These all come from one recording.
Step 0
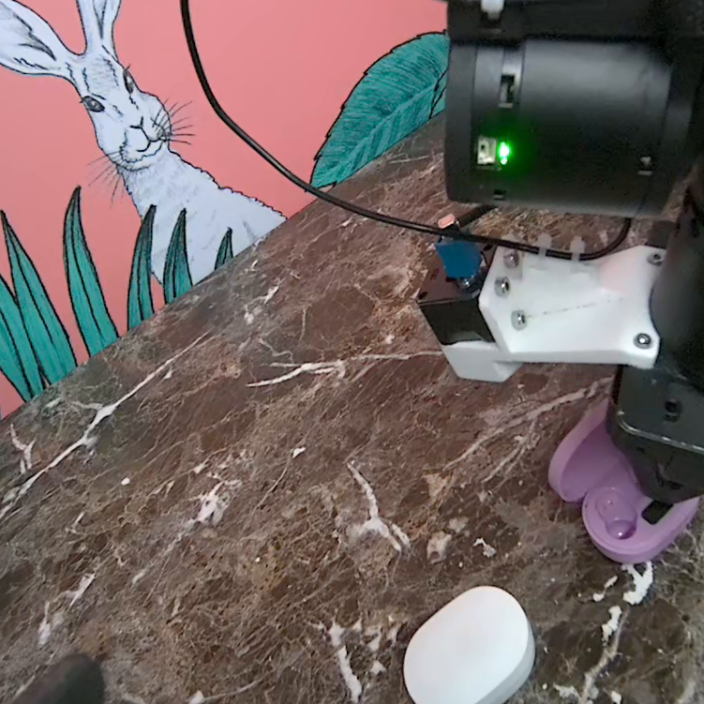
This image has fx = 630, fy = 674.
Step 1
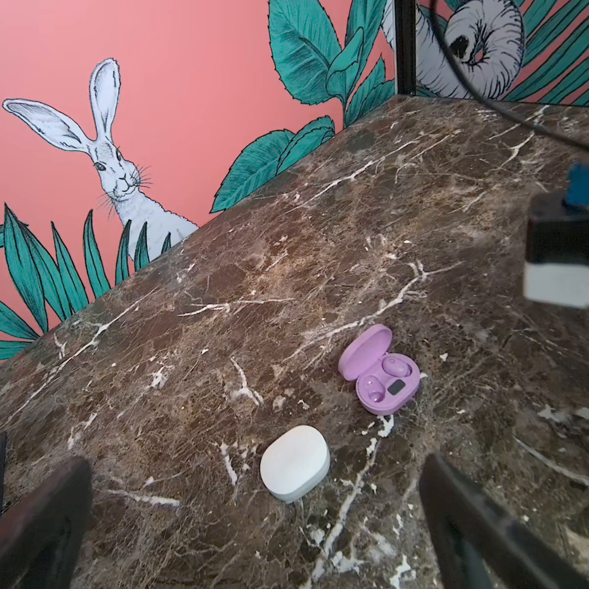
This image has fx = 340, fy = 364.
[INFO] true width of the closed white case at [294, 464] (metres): 0.059
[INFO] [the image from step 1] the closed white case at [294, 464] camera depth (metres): 0.272
